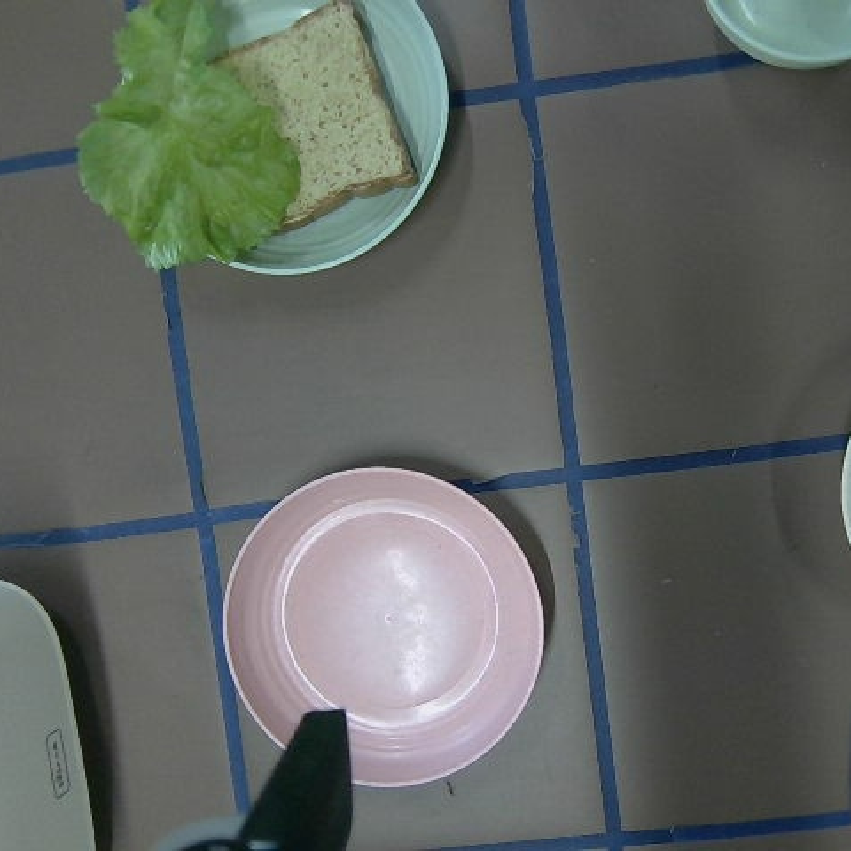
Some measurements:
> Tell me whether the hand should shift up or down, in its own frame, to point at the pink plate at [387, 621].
down
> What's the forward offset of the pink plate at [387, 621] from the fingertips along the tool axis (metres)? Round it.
0.36 m
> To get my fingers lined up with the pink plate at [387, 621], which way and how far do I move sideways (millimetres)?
108 mm left
